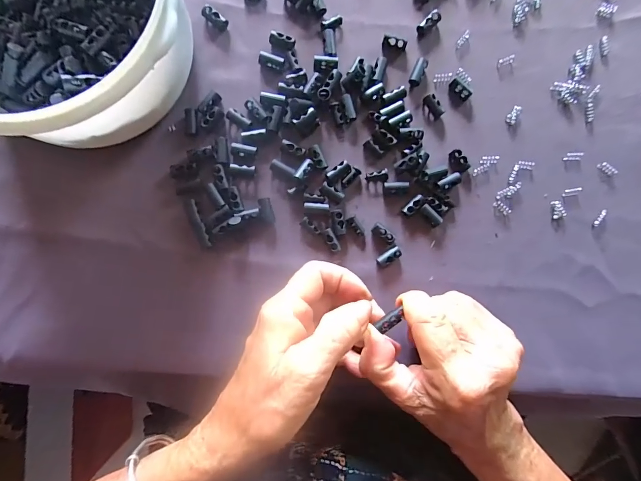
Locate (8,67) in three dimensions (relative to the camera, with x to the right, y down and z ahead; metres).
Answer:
(-0.188, -0.105, 0.207)

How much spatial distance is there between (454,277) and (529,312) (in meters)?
0.066

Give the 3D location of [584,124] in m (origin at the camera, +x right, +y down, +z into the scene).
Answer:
(0.205, -0.090, 0.266)

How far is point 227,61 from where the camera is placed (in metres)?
0.252

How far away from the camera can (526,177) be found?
0.262 meters

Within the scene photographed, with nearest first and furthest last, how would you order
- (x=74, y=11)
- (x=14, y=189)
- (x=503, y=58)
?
(x=74, y=11)
(x=14, y=189)
(x=503, y=58)

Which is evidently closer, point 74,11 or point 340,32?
point 74,11

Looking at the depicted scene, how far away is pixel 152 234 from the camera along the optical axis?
0.244 metres

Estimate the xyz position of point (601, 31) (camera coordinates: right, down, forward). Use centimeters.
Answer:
(21.8, -16.2, 26.6)

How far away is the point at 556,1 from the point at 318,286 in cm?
28.5

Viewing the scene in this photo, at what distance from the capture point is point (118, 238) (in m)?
0.243

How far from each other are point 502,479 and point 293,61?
0.314 meters

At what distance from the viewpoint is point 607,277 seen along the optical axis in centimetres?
26.3

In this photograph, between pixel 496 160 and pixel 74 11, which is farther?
pixel 496 160

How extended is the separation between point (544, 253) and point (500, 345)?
0.343 feet

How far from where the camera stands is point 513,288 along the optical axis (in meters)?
0.262

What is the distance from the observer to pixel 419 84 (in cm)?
25.8

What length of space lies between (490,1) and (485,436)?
308mm

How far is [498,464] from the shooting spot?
21.5cm

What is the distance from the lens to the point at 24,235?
0.782 feet

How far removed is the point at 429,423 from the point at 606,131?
0.256m

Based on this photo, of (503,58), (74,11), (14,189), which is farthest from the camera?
(503,58)
